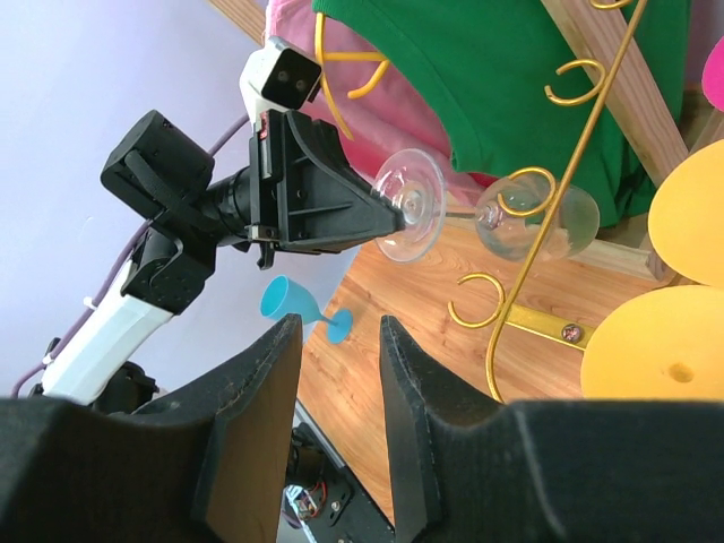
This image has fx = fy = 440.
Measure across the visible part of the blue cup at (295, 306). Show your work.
True size ≈ 18.7 cm
Edges: (265, 291), (349, 333)
Size in the image = √((349 - 265)² + (333 - 291)²) = 94 px
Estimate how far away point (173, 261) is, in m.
0.371
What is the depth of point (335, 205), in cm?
29.6
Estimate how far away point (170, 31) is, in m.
0.737
